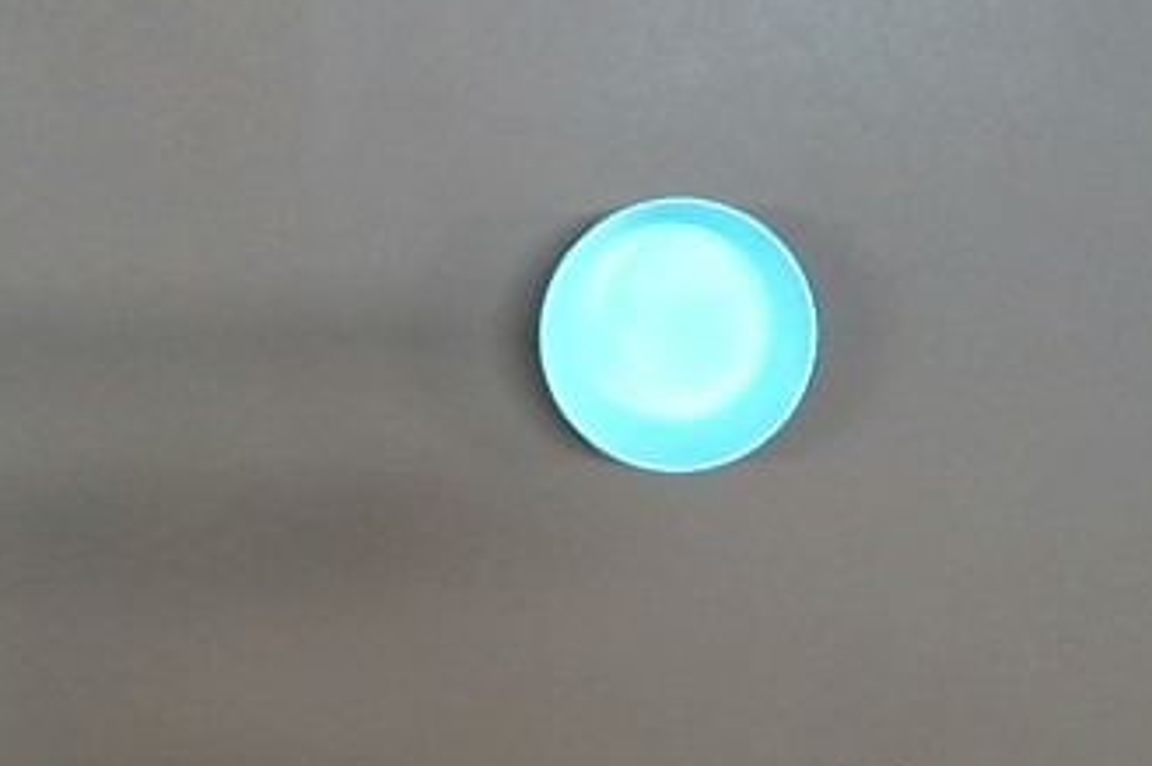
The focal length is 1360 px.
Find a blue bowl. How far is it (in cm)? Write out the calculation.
Position in the image: (677, 309)
Opposite edges: (540, 335), (814, 335)
Size in pixels = 814 - 540 = 274 px
Physical size ≈ 12.1 cm
Distance = focal length × physical size / size in pixels = 1360 × 12.1 / 274 = 60.1 cm
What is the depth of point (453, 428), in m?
0.639
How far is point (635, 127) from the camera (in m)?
0.619
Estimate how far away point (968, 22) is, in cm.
60.8
